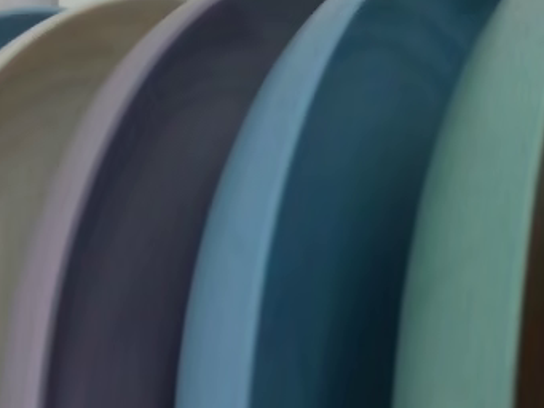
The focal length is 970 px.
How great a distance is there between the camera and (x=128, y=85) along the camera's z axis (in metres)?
0.188

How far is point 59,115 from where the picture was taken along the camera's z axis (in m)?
0.232

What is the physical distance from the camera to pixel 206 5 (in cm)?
20.6

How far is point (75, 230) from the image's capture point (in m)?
0.173

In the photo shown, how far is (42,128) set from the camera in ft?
0.746

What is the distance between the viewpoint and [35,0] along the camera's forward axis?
1.377ft
